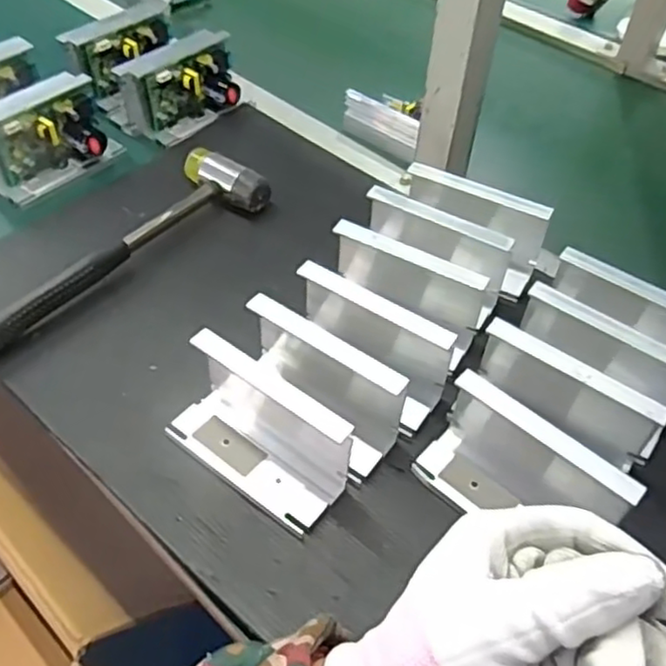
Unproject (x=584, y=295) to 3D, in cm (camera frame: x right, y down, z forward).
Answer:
(21.9, -3.3, 58.6)

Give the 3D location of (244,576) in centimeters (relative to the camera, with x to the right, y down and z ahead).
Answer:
(-5.6, 15.5, 42.8)

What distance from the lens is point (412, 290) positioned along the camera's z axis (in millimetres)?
593

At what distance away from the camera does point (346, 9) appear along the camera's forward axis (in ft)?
4.010

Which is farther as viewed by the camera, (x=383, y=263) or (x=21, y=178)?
(x=21, y=178)

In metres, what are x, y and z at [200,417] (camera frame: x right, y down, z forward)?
(-0.097, 0.063, 0.495)

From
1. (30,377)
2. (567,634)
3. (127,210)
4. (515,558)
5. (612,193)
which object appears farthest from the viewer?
(612,193)

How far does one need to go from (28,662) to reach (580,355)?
21.75 inches

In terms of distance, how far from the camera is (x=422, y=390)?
52.7 centimetres

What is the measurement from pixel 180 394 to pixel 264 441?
83 millimetres

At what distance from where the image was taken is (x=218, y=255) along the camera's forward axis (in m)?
0.624

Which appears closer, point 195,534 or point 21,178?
point 195,534

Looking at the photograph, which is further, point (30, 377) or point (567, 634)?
point (30, 377)

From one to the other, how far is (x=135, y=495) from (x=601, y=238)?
0.524m

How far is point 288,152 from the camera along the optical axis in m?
0.721

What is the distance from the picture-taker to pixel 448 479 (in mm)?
470

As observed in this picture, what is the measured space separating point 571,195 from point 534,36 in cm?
35.2

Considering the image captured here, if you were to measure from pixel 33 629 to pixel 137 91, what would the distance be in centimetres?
53.8

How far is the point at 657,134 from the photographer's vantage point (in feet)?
2.688

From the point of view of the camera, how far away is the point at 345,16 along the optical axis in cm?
122.7

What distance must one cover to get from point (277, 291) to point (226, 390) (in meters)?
0.116

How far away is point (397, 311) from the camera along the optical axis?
489mm

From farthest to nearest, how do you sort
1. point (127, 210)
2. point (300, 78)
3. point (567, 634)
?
point (300, 78) → point (127, 210) → point (567, 634)
